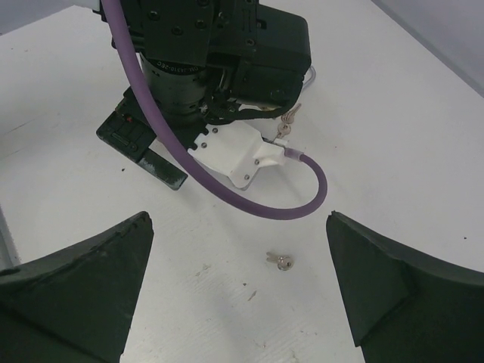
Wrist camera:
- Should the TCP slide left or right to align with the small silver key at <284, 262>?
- Right
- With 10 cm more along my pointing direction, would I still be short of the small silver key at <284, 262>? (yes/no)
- No
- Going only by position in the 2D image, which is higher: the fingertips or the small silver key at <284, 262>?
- The fingertips
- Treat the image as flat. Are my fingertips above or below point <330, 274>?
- Above
